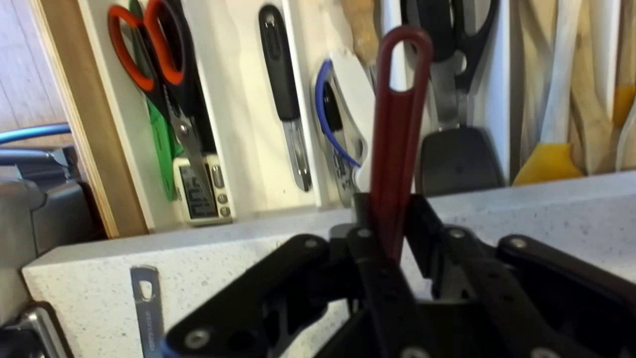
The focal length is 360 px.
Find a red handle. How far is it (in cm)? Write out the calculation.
Pixel: (398, 105)
Opposite edges: (373, 139), (417, 146)
Size in pixels = √((417 − 373)² + (146 − 139)²) = 45 px
Actual size ≈ 1.8 cm
Distance = focal length × actual size ÷ size in pixels = 360 × 1.8 ÷ 45 = 14.4 cm
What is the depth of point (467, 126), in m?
0.378
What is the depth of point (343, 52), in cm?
35.5
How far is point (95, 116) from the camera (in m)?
0.347
